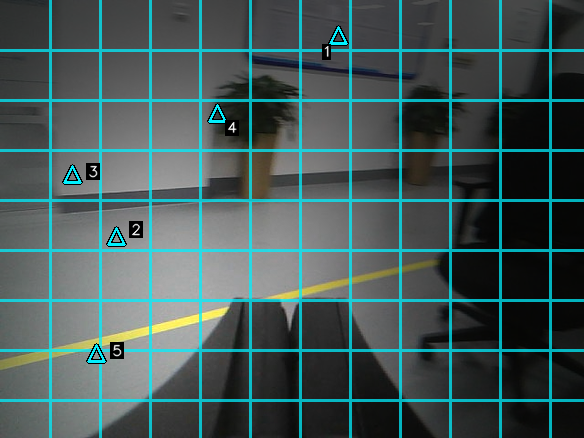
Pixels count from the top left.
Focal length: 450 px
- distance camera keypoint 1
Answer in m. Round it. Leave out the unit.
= 3.5
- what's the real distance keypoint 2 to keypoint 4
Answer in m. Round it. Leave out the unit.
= 1.2
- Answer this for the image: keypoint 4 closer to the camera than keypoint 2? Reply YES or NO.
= NO
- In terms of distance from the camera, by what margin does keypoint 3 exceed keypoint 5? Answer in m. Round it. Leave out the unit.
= 1.2
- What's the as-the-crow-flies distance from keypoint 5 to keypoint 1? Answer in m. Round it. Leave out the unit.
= 2.8
